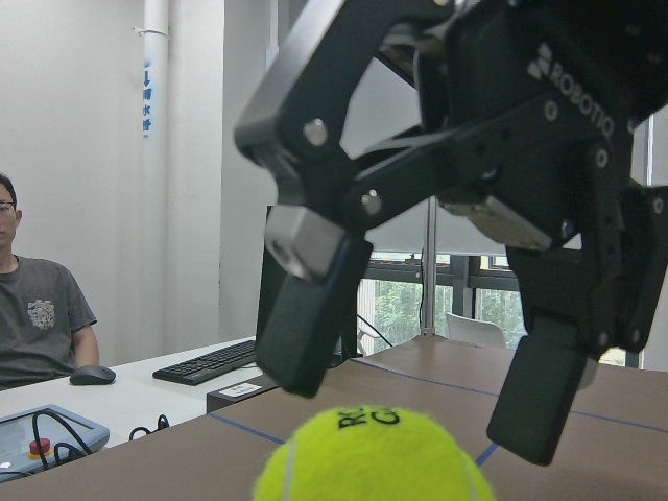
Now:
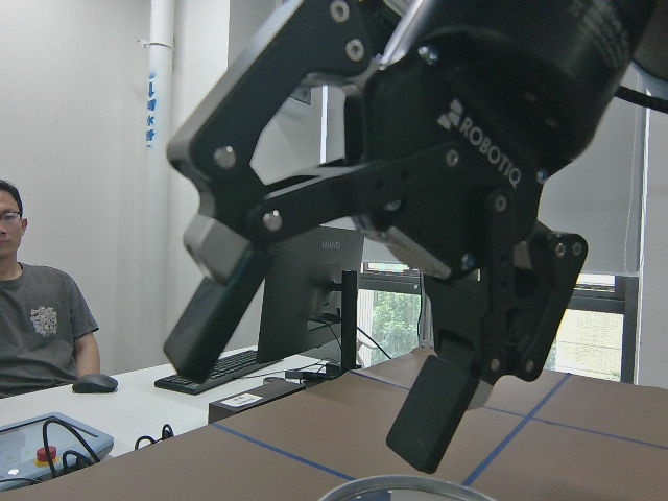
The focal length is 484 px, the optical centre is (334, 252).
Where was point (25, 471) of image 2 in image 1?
[18, 464]
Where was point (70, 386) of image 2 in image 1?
[67, 378]
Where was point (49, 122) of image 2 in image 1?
[43, 113]
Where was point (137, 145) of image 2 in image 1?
[133, 136]
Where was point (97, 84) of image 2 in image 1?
[91, 73]
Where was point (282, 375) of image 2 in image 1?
hidden
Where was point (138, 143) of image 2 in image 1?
[134, 133]
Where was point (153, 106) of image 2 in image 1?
[149, 96]
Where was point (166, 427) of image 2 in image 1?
[162, 418]
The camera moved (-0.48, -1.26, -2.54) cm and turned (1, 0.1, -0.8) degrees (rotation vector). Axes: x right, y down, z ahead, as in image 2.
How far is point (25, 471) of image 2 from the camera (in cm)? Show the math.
In image 1: (18, 464)
Lens distortion: small
Without the rotation = (18, 464) rotated by (-1, -0.1, 0.8) degrees = (11, 470)
Disparity in x = 11 − 25 = -14 px
Pixels from centre = 11 − 334 = -323 px
Depth = (focal length × move right − pixels from centre × move ahead) ÷ disparity = (484 × (-0.48) − (-323) × (-2.54)) ÷ (-14) = (-232.32 − 820.42) ÷ (-14) = -1052.74 ÷ (-14) = 75.2 cm
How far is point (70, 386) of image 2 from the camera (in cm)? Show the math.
In image 1: (67, 378)
Lens distortion: small
Without the rotation = (67, 378) rotated by (-1, -0.1, 0.8) degrees = (63, 383)
Disparity in x = 63 − 70 = -7 px, too small to triangulate
Depth ≈ 126.3 cm
